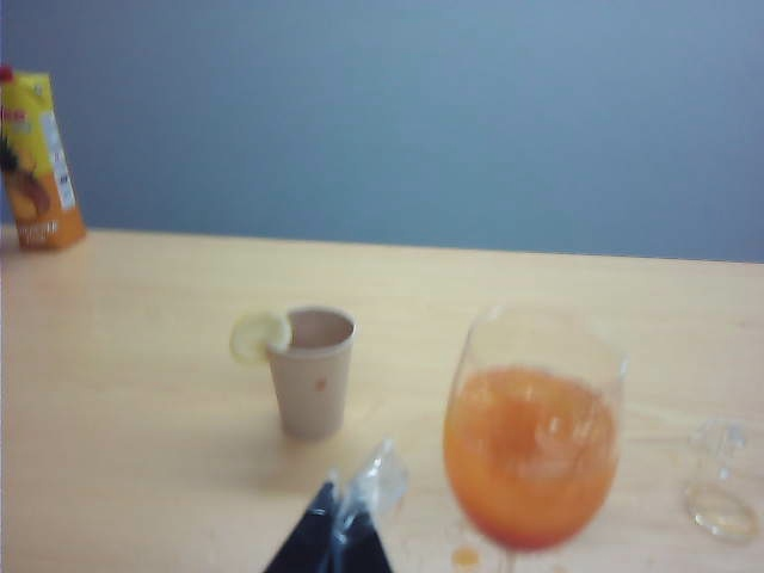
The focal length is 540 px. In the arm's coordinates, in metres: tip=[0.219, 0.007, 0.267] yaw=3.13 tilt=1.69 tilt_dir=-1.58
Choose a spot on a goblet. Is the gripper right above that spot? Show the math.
Goblet: pixel (534, 436)
Going straight down, the gripper lands: below the picture
Offset right in the picture: about 0.067 m
Offset up in the picture: about 0.113 m
Picture right, in the arm's axes = (cos(yaw), sin(yaw)) = (cos(3.13), sin(3.13)) = (-1.000, 0.012)
Picture up, in the arm's axes = (-sin(yaw), cos(yaw)) = (-0.012, -1.000)
Move = offset right * picture right + offset up * picture up = 0.067 * (-1.000, 0.012) + 0.113 * (-0.012, -1.000) = (-0.068, -0.112) m
Target = tip + move = (0.219, 0.007) + (-0.068, -0.112) = (0.151, -0.105) m
Distance to move = sqrt((-0.068)^2 + (-0.112)^2) = 0.131 m
Lined up (within 0.02 m)? 0.131 >= 0.02, so no
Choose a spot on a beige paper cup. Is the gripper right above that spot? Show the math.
Beige paper cup: pixel (313, 371)
Going straight down, the gripper lands: below the picture
Offset right in the picture: about -0.056 m
Offset up in the picture: about 0.285 m
Picture right, in the arm's axes = (cos(yaw), sin(yaw)) = (cos(3.13), sin(3.13)) = (-1.000, 0.012)
Picture up, in the arm's axes = (-sin(yaw), cos(yaw)) = (-0.012, -1.000)
Move = offset right * picture right + offset up * picture up = -0.056 * (-1.000, 0.012) + 0.285 * (-0.012, -1.000) = (0.053, -0.286) m
Target = tip + move = (0.219, 0.007) + (0.053, -0.286) = (0.272, -0.279) m
Distance to move = sqrt(0.053^2 + (-0.286)^2) = 0.291 m
Lined up (within 0.02 m)? 0.291 >= 0.02, so no
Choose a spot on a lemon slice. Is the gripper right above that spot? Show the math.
Lemon slice: pixel (259, 338)
Going straight down, the gripper lands: below the picture
Offset right in the picture: about -0.096 m
Offset up in the picture: about 0.295 m
Picture right, in the arm's axes = (cos(yaw), sin(yaw)) = (cos(3.13), sin(3.13)) = (-1.000, 0.012)
Picture up, in the arm's axes = (-sin(yaw), cos(yaw)) = (-0.012, -1.000)
Move = offset right * picture right + offset up * picture up = -0.096 * (-1.000, 0.012) + 0.295 * (-0.012, -1.000) = (0.092, -0.296) m
Target = tip + move = (0.219, 0.007) + (0.092, -0.296) = (0.311, -0.289) m
Distance to move = sqrt(0.092^2 + (-0.296)^2) = 0.310 m
Lined up (within 0.02 m)? 0.310 >= 0.02, so no
